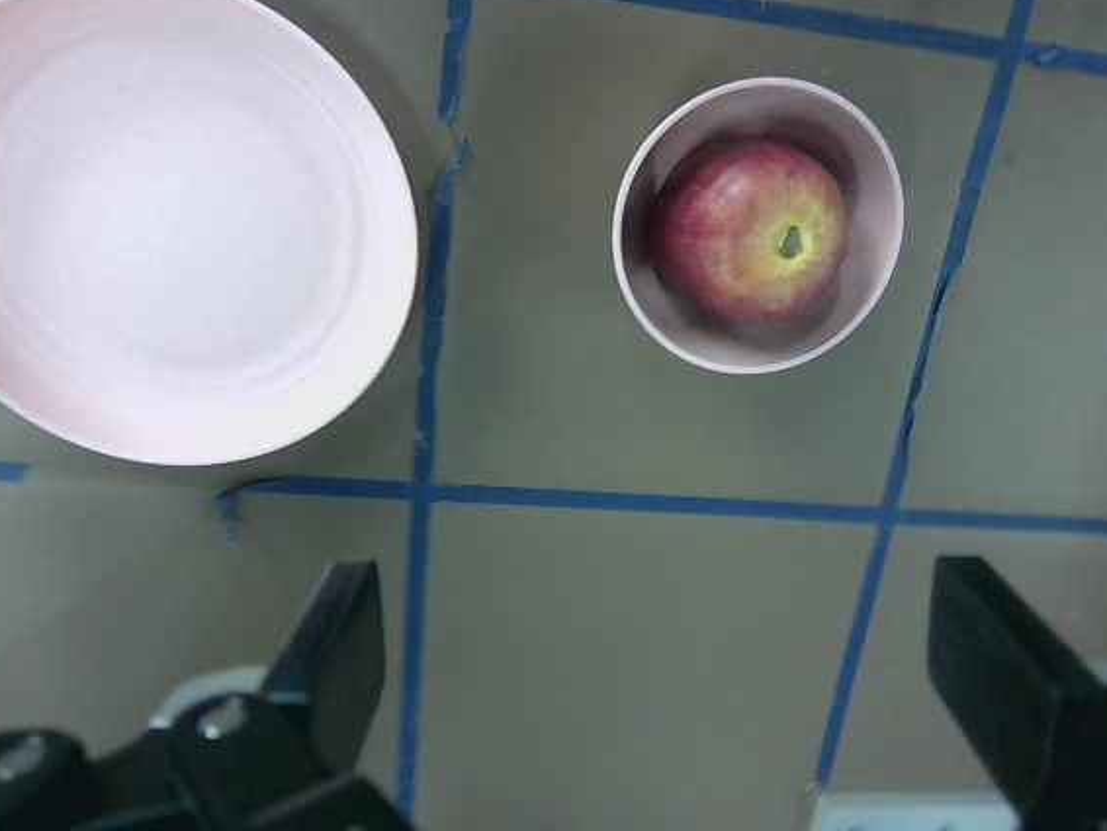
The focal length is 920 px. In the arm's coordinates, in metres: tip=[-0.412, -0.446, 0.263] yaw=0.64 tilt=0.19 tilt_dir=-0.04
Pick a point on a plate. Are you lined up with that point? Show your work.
Plate: at (182, 249)
Going straight down, the gripper lands at: (538, 257)
Gap right in the picture ≈ -0.151 m
Gap up in the picture ≈ 0.011 m
Picture right, in the arm's axes = (cos(yaw), sin(yaw)) = (cos(0.64), sin(0.64)) = (0.802, 0.597)
Picture up, in the arm's axes = (-sin(yaw), cos(yaw)) = (-0.597, 0.802)
Move = gap right × picture right + gap up × picture up = -0.151 × (0.802, 0.597) + 0.011 × (-0.597, 0.802) = (-0.128, -0.081) m
Goal = tip + move = (-0.412, -0.446) + (-0.128, -0.081) = (-0.540, -0.527) m
Distance to move = √((-0.128)² + (-0.081)²) = 0.151 m
Lined up (within 0.02 m)? 0.151 ≥ 0.02, so no
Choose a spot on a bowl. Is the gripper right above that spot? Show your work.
Bowl: at (795, 112)
Going straight down, the gripper lands at: (538, 257)
Gap right in the picture ≈ 0.104 m
Gap up in the picture ≈ 0.063 m
Picture right, in the arm's axes = (cos(yaw), sin(yaw)) = (cos(0.64), sin(0.64)) = (0.802, 0.597)
Picture up, in the arm's axes = (-sin(yaw), cos(yaw)) = (-0.597, 0.802)
Move = gap right × picture right + gap up × picture up = 0.104 × (0.802, 0.597) + 0.063 × (-0.597, 0.802) = (0.046, 0.113) m
Goal = tip + move = (-0.412, -0.446) + (0.046, 0.113) = (-0.366, -0.333) m
Distance to move = √(0.046² + 0.113²) = 0.122 m
Lined up (within 0.02 m)? 0.122 ≥ 0.02, so no
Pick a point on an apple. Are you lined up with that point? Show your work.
Apple: at (748, 229)
Going straight down, the gripper lands at: (538, 257)
Gap right in the picture ≈ 0.076 m
Gap up in the picture ≈ 0.022 m
Picture right, in the arm's axes = (cos(yaw), sin(yaw)) = (cos(0.64), sin(0.64)) = (0.802, 0.597)
Picture up, in the arm's axes = (-sin(yaw), cos(yaw)) = (-0.597, 0.802)
Move = gap right × picture right + gap up × picture up = 0.076 × (0.802, 0.597) + 0.022 × (-0.597, 0.802) = (0.048, 0.063) m
Goal = tip + move = (-0.412, -0.446) + (0.048, 0.063) = (-0.364, -0.383) m
Distance to move = √(0.048² + 0.063²) = 0.079 m
Lined up (within 0.02 m)? 0.079 ≥ 0.02, so no
